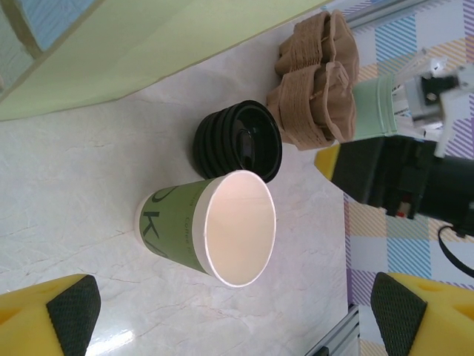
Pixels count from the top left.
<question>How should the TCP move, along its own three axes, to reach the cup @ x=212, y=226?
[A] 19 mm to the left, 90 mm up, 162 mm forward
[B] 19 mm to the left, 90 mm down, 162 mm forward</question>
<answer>B</answer>
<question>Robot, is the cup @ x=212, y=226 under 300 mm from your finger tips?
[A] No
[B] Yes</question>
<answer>B</answer>
